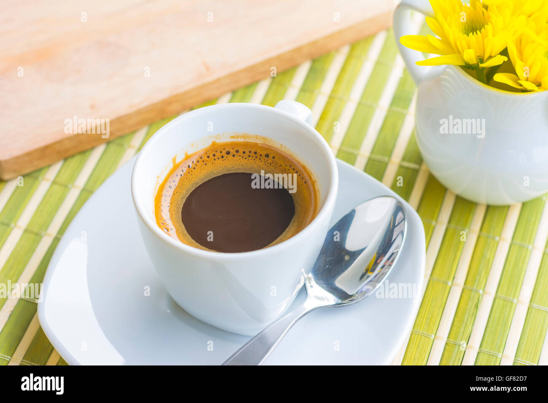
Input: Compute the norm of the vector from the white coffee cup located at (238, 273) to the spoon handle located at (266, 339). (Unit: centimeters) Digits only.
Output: 3.5
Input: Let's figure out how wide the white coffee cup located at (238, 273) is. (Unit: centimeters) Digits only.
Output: 7.5
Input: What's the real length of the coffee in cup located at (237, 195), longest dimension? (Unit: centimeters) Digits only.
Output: 5.8
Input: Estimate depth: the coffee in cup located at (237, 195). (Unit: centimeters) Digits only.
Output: 29.4
